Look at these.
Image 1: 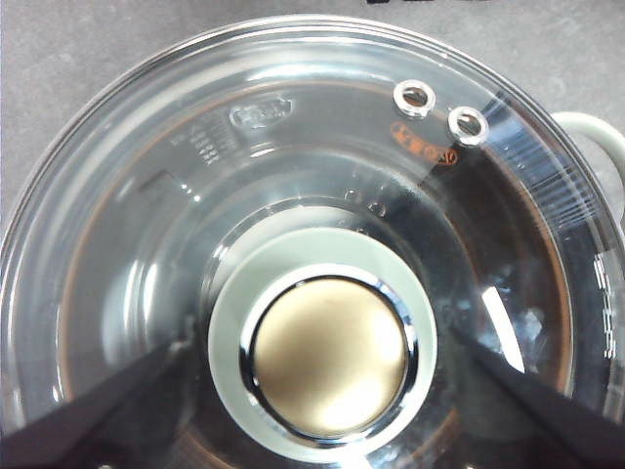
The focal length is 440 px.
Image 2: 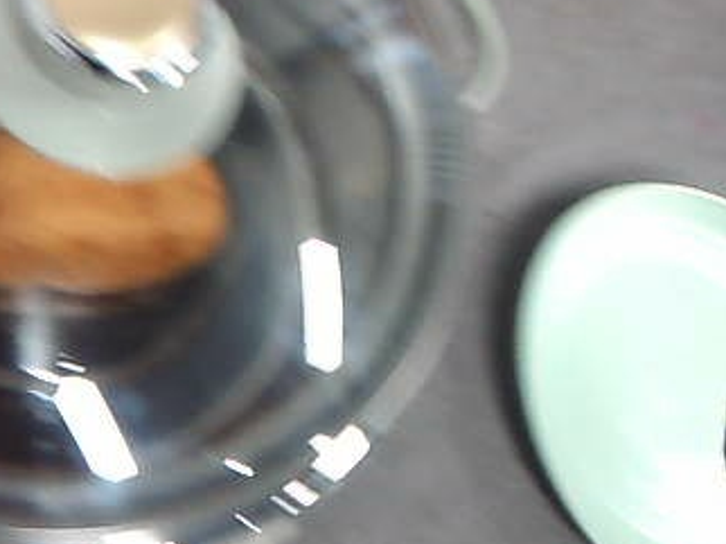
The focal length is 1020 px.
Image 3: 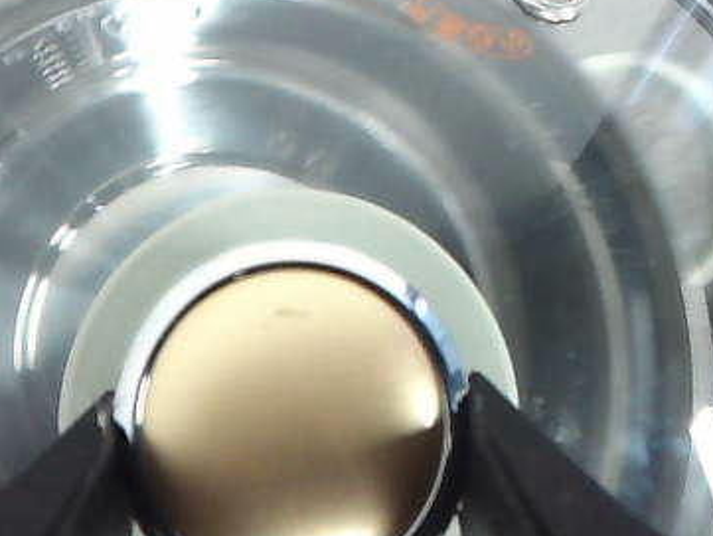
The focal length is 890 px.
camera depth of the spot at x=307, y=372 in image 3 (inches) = 4.6
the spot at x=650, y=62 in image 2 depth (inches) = 22.8
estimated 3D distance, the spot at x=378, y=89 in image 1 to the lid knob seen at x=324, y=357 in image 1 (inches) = 4.3
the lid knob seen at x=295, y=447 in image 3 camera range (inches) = 4.6
